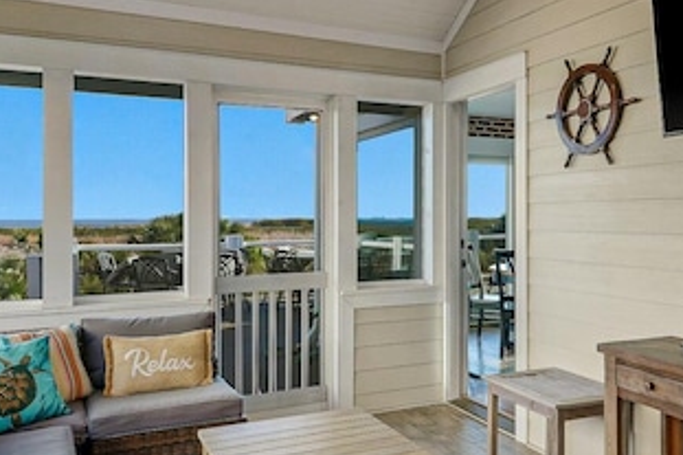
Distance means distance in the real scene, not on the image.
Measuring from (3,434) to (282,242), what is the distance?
208 centimetres

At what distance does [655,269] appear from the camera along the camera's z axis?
2.99 m

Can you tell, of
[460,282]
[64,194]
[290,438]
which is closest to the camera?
[290,438]

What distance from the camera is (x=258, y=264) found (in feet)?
15.3

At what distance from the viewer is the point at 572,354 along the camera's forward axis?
3.60 metres

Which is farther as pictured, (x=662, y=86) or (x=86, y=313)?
(x=86, y=313)

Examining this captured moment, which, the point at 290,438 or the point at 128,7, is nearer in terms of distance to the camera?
the point at 290,438

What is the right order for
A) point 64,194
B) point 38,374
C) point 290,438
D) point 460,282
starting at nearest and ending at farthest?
point 290,438
point 38,374
point 64,194
point 460,282

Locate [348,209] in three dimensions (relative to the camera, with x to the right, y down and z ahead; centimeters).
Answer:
(7, -11, 470)

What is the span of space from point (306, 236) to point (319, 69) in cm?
113

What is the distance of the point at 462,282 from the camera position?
16.0ft

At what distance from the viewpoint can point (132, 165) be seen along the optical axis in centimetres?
433

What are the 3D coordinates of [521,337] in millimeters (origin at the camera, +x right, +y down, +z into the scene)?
(1117, 679, 4050)

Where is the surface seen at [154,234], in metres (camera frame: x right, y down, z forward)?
(-1.13, 0.05, 4.36)

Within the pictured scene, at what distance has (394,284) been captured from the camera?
4.85m

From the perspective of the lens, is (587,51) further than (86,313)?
No

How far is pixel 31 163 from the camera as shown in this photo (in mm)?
4104

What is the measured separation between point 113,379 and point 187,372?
14.4 inches

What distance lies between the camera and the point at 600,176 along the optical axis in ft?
11.0

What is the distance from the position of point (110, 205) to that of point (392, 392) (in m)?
2.22

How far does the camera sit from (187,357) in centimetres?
374

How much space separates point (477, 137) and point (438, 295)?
4043 mm

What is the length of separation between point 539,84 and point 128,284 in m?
2.74
